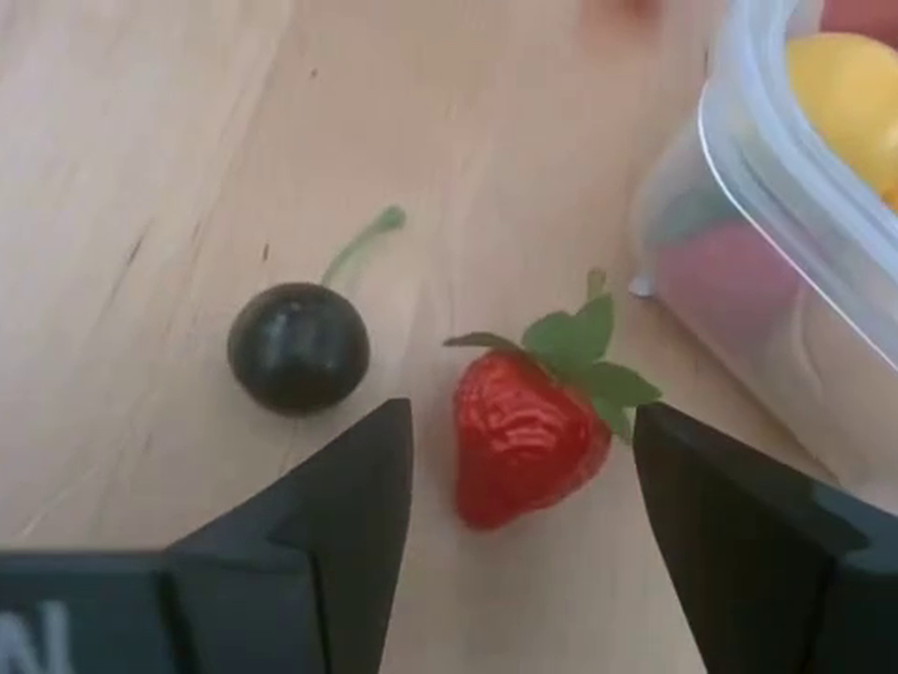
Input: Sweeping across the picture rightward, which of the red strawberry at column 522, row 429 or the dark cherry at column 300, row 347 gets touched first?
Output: the dark cherry
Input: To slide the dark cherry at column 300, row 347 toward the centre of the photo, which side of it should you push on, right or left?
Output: left
